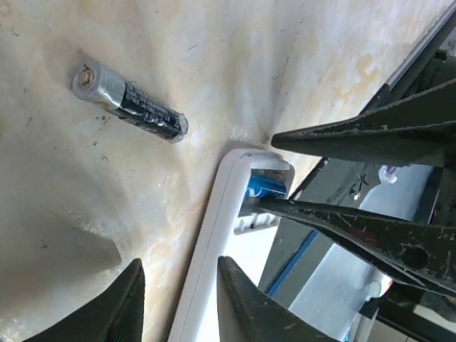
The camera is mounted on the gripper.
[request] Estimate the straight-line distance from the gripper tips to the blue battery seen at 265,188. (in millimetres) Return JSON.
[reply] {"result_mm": 61}
